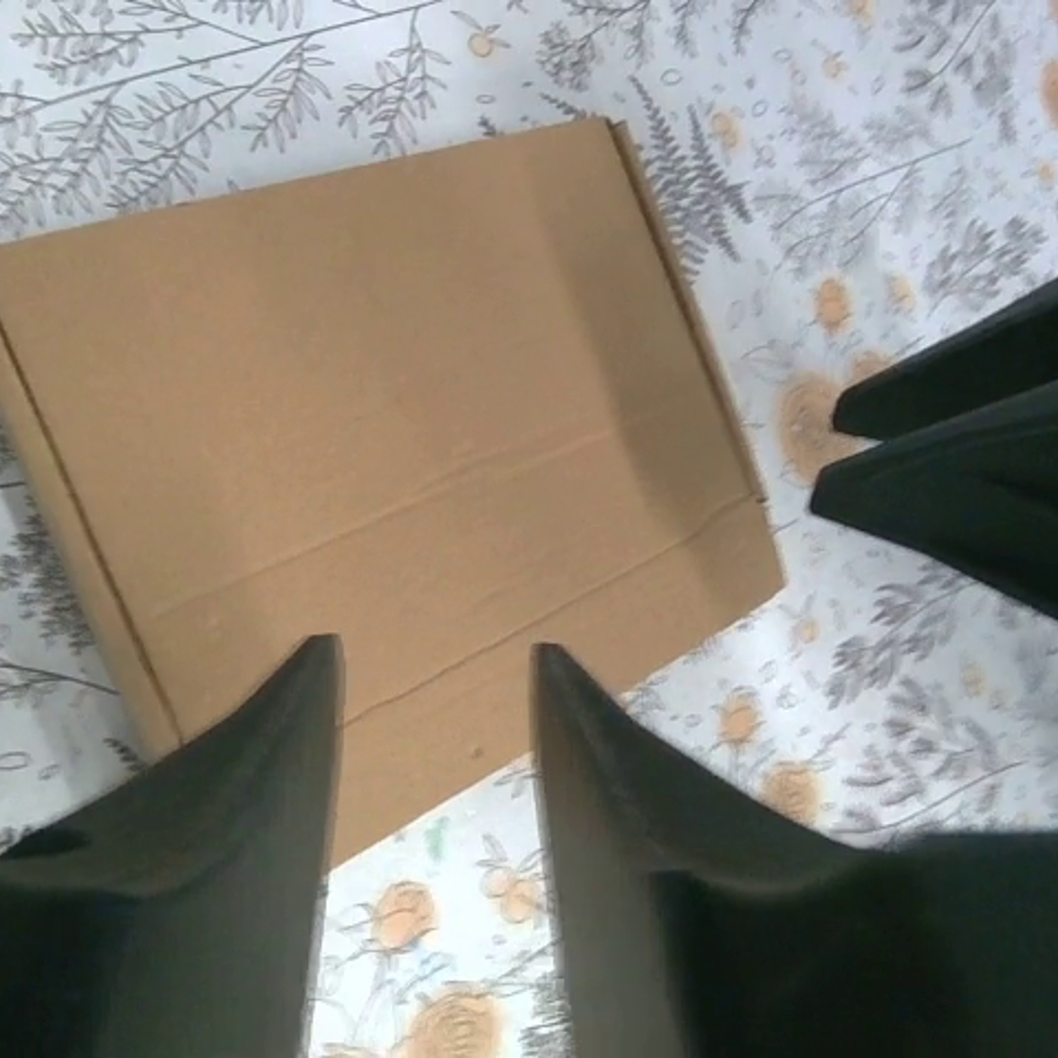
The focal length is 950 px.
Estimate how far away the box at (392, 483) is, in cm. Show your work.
Physical size ≈ 16.0 cm
Edges: (276, 185), (502, 764)
Apparent size = √((502 - 276)² + (764 - 185)²) = 622 px
Depth = focal length × physical size / apparent size = 950 × 16.0 / 622 = 24.4 cm
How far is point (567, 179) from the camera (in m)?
0.284
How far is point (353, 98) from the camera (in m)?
0.289
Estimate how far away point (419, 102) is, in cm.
30.0
